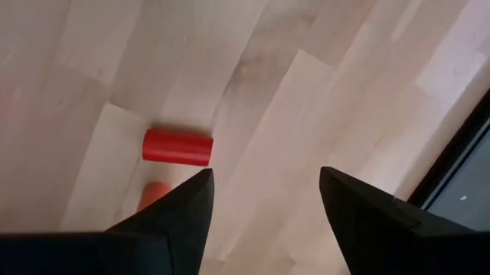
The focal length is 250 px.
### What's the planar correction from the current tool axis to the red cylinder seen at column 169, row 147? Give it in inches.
2.9 inches to the left / 1.2 inches down

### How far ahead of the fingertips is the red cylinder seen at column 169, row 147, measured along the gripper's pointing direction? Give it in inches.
4.3 inches

